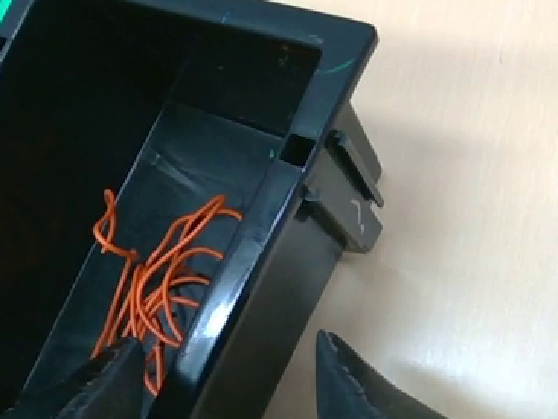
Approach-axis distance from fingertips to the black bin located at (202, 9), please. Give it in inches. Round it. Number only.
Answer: 3
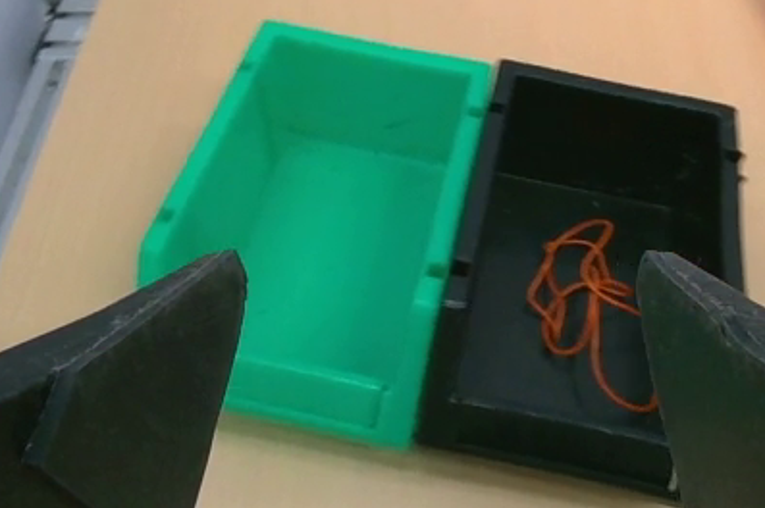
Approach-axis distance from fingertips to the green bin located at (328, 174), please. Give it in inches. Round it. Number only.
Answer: 7
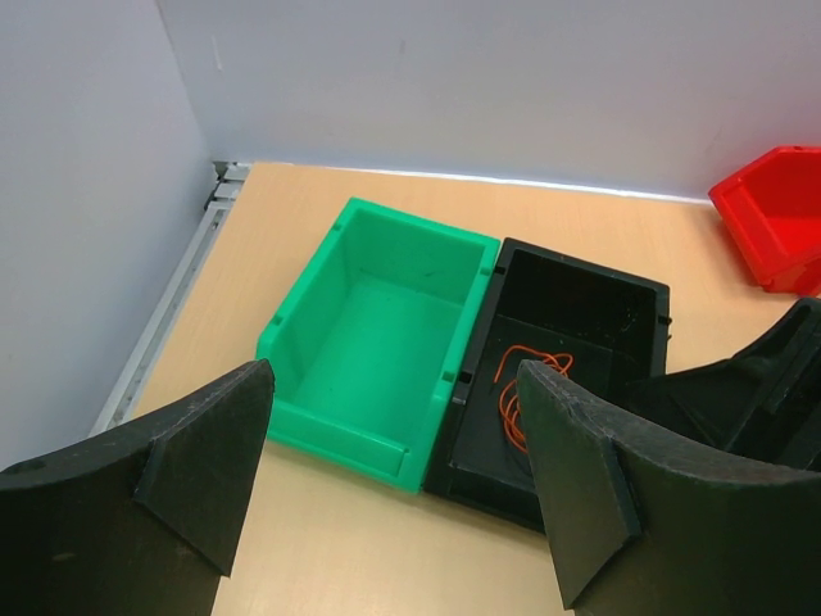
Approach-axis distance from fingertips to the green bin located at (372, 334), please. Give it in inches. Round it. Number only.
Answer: 6
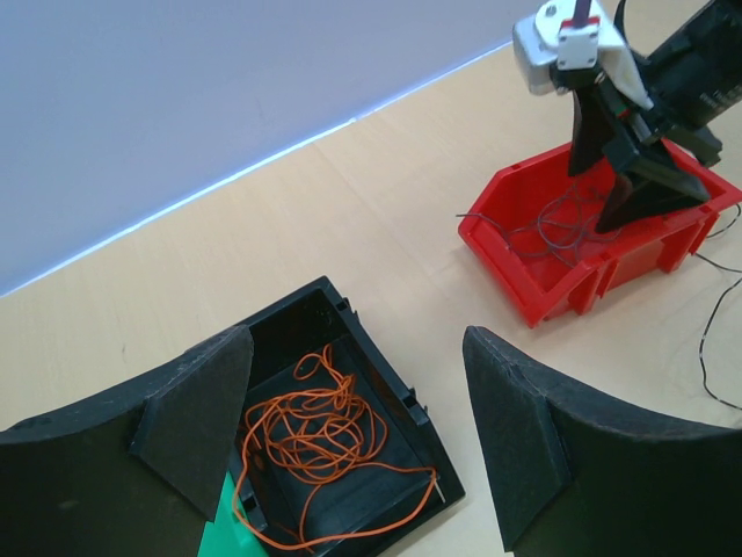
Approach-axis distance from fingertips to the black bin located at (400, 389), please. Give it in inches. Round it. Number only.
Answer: 2
